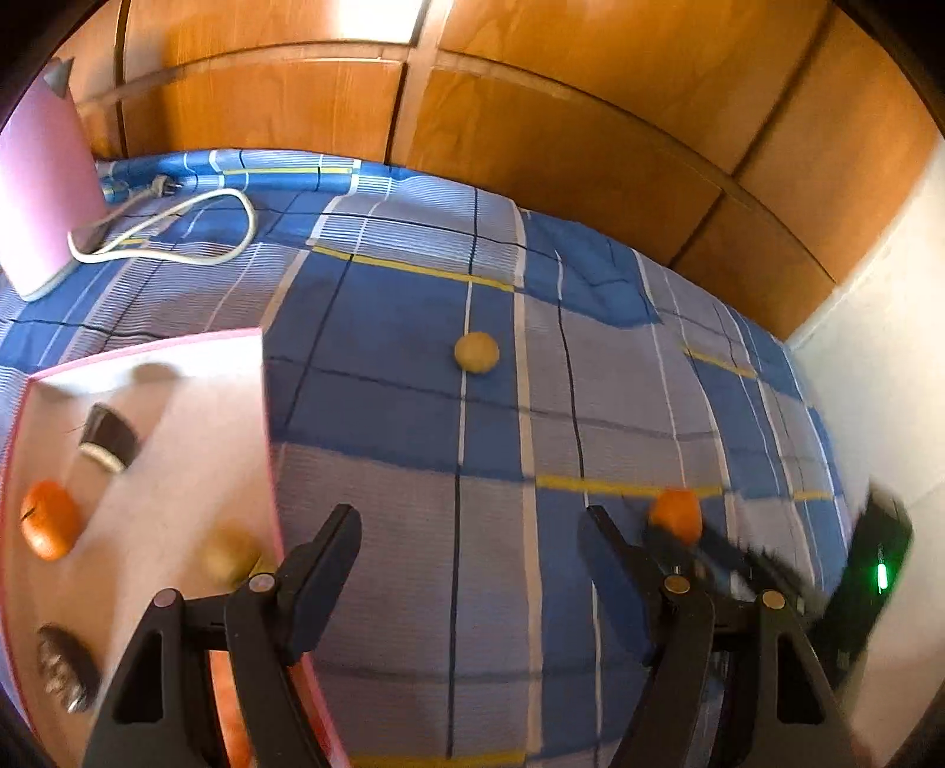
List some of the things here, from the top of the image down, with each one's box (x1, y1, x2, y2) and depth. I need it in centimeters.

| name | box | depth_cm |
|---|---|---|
| small beige ball | [454, 332, 500, 374] | 22.0 |
| yellow-green round fruit | [201, 526, 261, 589] | 11.4 |

